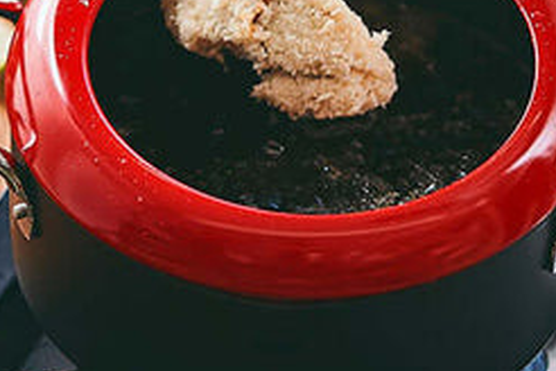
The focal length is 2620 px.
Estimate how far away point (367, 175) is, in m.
0.977
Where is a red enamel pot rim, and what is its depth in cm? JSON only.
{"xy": [292, 238], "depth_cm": 88.2}
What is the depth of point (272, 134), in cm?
98.5
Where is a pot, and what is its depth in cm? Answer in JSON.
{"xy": [265, 268], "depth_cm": 88.0}
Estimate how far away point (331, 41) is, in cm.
97.0
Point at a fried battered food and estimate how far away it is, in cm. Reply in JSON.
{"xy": [279, 35], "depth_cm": 97.0}
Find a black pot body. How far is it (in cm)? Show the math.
Pixel: (292, 338)
Endpoints: (44, 329), (541, 347)
Apparent size = sqrt((541 - 44)^2 + (347 - 329)^2) = 497 px
Actual size ≈ 17.2 cm
Distance = focal length * actual size / apparent size = 2620 * 17.2 / 497 = 90.7 cm
